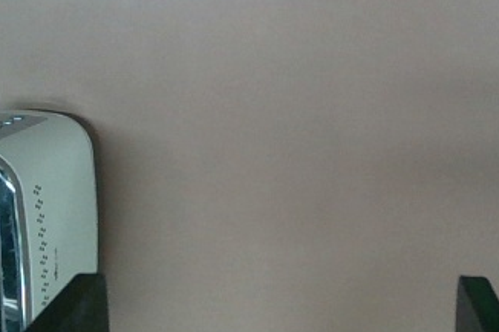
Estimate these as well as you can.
**Question:** Test item: indicate whether the toaster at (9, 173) is located left or right of the gripper.
a. left
b. right
**Answer:** a

**Question:** 10 cm forward along the gripper axis — would that still leave it short of the toaster?
a. No
b. Yes
**Answer:** b

